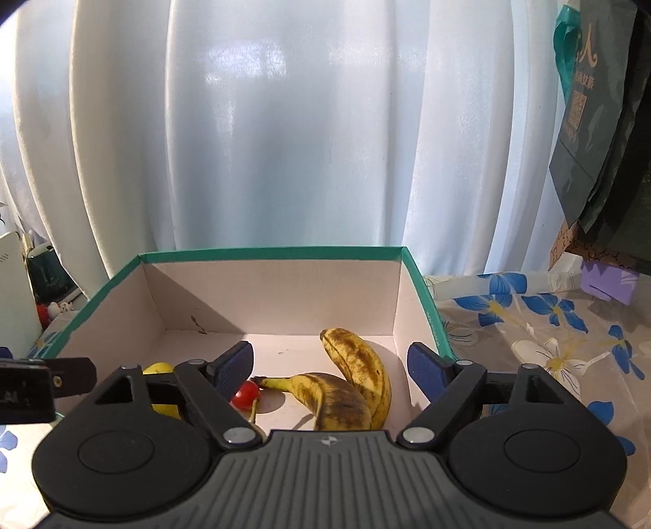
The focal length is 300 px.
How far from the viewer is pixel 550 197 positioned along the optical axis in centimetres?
40.6

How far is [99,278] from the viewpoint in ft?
1.401

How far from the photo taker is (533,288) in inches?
14.92

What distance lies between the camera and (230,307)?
0.321 meters

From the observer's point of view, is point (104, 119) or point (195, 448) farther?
point (104, 119)

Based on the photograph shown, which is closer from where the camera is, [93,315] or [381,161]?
[93,315]

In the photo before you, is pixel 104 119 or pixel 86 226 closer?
pixel 104 119

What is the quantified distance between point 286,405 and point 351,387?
0.320 ft

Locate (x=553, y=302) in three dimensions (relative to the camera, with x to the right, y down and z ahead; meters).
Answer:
(0.329, 0.041, 0.356)

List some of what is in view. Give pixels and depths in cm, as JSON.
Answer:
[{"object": "box", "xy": [423, 285], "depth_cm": 22.3}]

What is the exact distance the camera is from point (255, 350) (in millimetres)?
314

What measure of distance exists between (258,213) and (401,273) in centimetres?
23.3

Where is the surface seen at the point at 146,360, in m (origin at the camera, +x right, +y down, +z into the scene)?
(-0.208, 0.098, 0.290)

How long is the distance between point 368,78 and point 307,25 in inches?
4.20

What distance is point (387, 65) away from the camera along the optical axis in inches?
12.32

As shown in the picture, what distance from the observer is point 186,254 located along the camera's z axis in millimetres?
290

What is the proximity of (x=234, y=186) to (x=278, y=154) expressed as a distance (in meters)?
0.075

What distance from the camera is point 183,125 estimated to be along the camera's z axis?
1.051 ft
